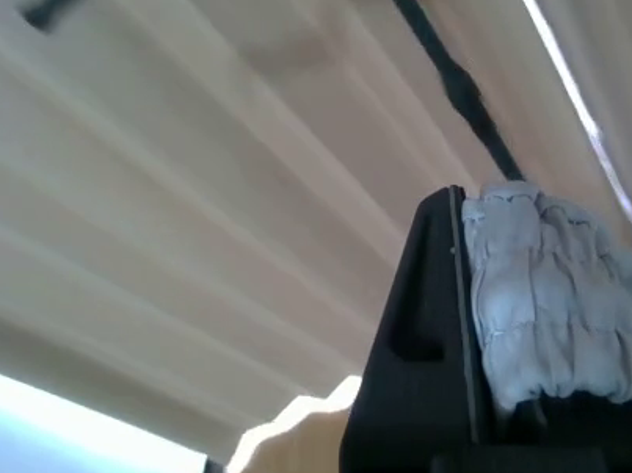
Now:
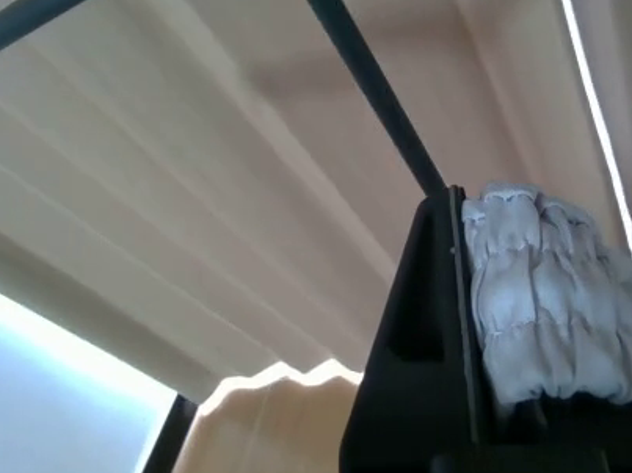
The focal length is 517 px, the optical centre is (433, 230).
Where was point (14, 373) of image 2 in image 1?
[33, 467]
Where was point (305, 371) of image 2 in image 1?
[326, 396]
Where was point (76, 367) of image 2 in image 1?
[94, 451]
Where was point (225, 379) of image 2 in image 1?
[247, 431]
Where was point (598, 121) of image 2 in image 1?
[540, 35]
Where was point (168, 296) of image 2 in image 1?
[179, 342]
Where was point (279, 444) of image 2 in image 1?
[320, 471]
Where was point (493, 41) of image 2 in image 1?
out of view
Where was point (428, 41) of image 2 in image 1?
out of view
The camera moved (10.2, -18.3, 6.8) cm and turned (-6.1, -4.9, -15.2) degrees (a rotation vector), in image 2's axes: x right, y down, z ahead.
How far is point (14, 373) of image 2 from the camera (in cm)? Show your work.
Match in image 1: (33, 467)
Lens distortion: small
Corrected for the turn = (33, 467) rotated by (6.1, 4.9, 15.2) degrees = (74, 296)
Disparity in y = 296 − 373 = -77 px
Pixels from centre = 296 − 230 = 66 px
Depth = (focal length × move down − pixels from centre × move ahead) / disparity = (517 × (-18.3) − 66 × 6.8) / (-77) = (-9461.1 − 448.8) / (-77) = -9909.9 / (-77) = 128.7 cm
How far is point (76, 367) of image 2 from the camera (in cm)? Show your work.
Match in image 1: (94, 451)
Lens distortion: small
Corrected for the turn = (94, 451) rotated by (6.1, 4.9, 15.2) degrees = (128, 298)
Disparity in y = 298 − 367 = -69 px
Pixels from centre = 298 − 230 = 68 px
Depth = (focal length × move down − pixels from centre × move ahead) / disparity = (517 × (-18.3) − 68 × 6.8) / (-69) = (-9461.1 − 462.4) / (-69) = -9923.5 / (-69) = 143.8 cm
